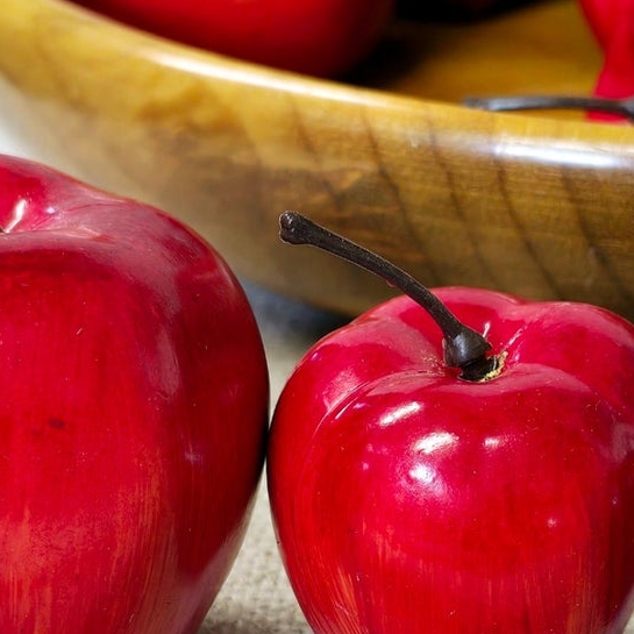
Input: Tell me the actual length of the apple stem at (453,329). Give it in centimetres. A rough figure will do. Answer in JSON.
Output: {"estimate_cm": 2}
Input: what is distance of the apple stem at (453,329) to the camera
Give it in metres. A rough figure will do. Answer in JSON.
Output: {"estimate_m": 0.25}
